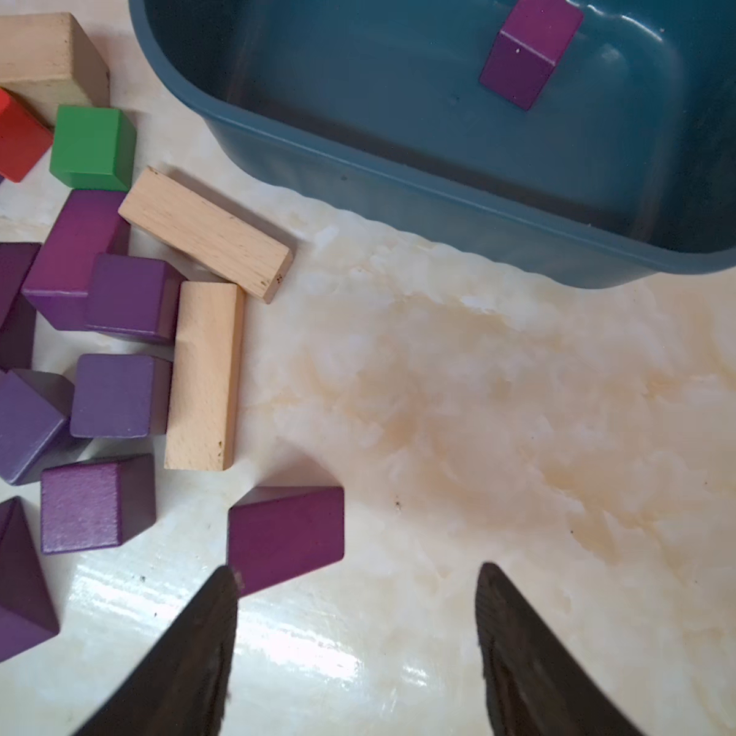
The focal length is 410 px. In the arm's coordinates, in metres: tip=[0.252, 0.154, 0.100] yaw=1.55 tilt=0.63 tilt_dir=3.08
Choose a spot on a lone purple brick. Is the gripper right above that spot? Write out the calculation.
Lone purple brick: pixel (286, 538)
Spot straight below the gripper: (347, 515)
Error right in the image ≈ -0.024 m
Error up in the image ≈ -0.005 m
Image right, in the arm's axes = (cos(yaw), sin(yaw)) = (cos(1.55), sin(1.55)) = (0.021, 1.000)
Image up, in the arm's axes = (-sin(yaw), cos(yaw)) = (-1.000, 0.021)
Move = error right * image right + error up * image up = -0.024 * (0.021, 1.000) + (-0.005) * (-1.000, 0.021) = (0.004, -0.024) m
Target = tip + move = (0.252, 0.154) + (0.004, -0.024) = (0.256, 0.130) m
Length of the move = sqrt(0.004^2 + (-0.024)^2) = 0.024 m
Lined up (within 0.02 m)? 0.024 >= 0.02, so no
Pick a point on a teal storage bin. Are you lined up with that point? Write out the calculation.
Teal storage bin: pixel (397, 186)
Spot straight below the gripper: (347, 515)
Error right in the image ≈ 0.014 m
Error up in the image ≈ 0.108 m
Image right, in the arm's axes = (cos(yaw), sin(yaw)) = (cos(1.55), sin(1.55)) = (0.021, 1.000)
Image up, in the arm's axes = (-sin(yaw), cos(yaw)) = (-1.000, 0.021)
Move = error right * image right + error up * image up = 0.014 * (0.021, 1.000) + 0.108 * (-1.000, 0.021) = (-0.108, 0.016) m
Target = tip + move = (0.252, 0.154) + (-0.108, 0.016) = (0.144, 0.170) m
Length of the move = sqrt((-0.108)^2 + 0.016^2) = 0.109 m
Lined up (within 0.02 m)? 0.109 >= 0.02, so no
